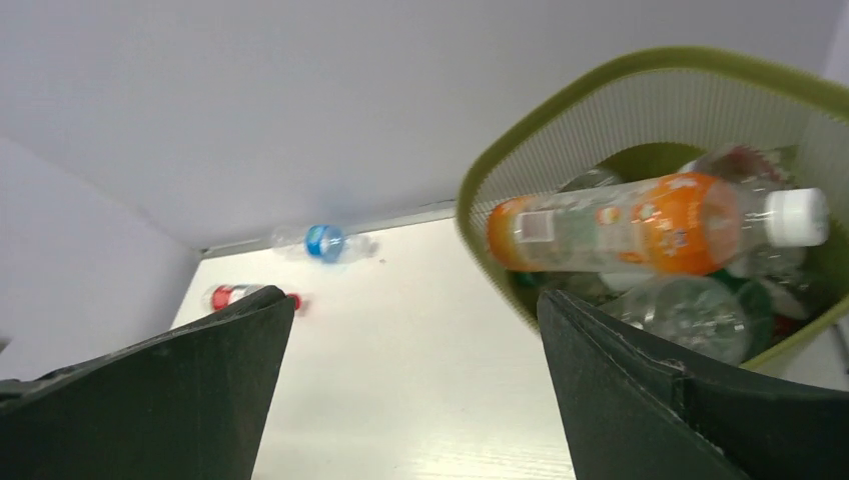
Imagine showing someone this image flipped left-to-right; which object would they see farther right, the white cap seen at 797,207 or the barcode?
The barcode

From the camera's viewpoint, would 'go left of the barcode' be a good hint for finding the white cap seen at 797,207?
No

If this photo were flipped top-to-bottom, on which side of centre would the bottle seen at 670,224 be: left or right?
Right

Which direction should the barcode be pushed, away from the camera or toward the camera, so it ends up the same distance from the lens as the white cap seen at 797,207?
Toward the camera

